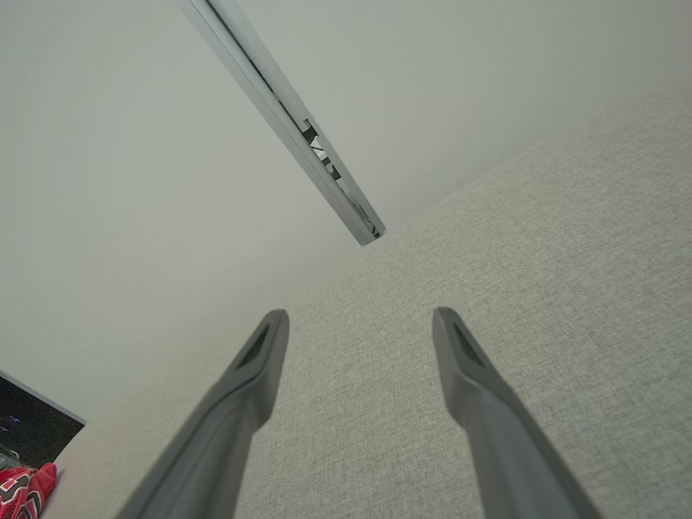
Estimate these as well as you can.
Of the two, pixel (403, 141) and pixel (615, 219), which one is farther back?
I think pixel (403, 141).
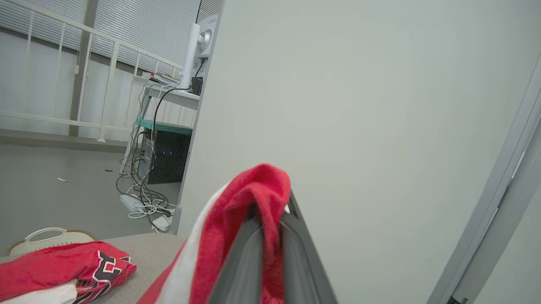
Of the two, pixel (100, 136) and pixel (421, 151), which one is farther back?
I think pixel (100, 136).
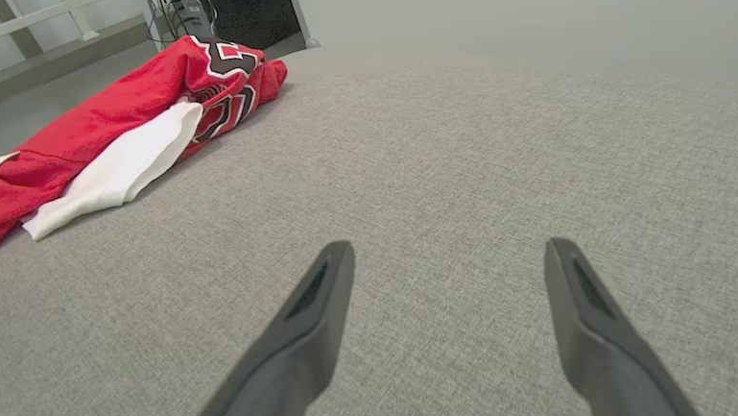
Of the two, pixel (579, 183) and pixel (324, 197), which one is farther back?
I think pixel (324, 197).
